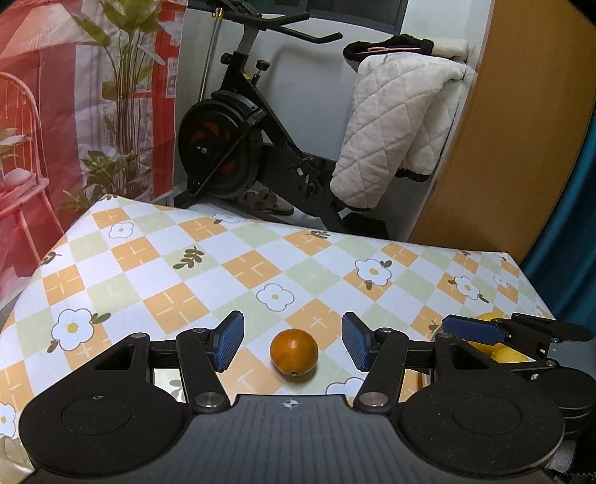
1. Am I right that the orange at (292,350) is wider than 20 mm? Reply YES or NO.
YES.
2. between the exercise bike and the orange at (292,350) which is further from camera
The exercise bike.
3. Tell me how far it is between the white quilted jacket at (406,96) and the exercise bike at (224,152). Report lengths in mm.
768 mm.
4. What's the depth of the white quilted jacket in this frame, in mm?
590 mm.
